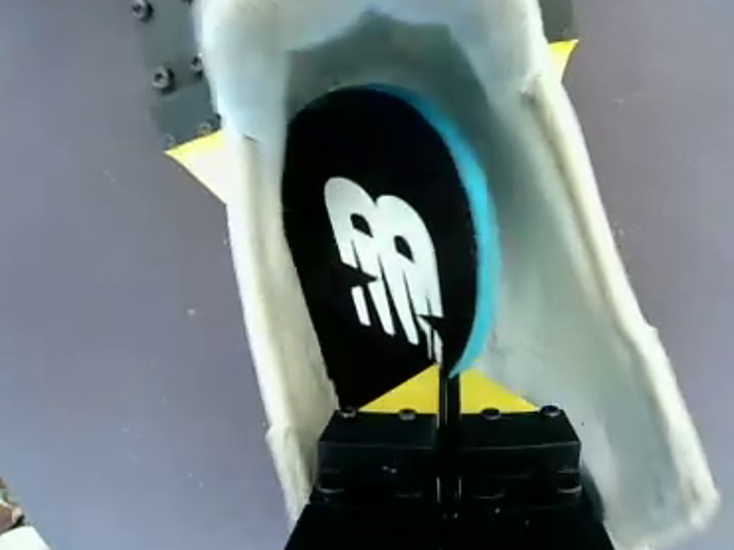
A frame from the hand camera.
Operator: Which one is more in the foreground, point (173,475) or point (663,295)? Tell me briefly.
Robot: Point (663,295) is in front.
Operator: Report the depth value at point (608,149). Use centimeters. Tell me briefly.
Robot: 14.4 centimetres or so.
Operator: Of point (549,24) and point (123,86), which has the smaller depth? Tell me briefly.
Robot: That's point (549,24).
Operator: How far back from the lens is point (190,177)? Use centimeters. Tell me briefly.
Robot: Maybe 16.0 centimetres.
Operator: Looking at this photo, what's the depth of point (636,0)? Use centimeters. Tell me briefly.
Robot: The camera is 12.7 centimetres from point (636,0).
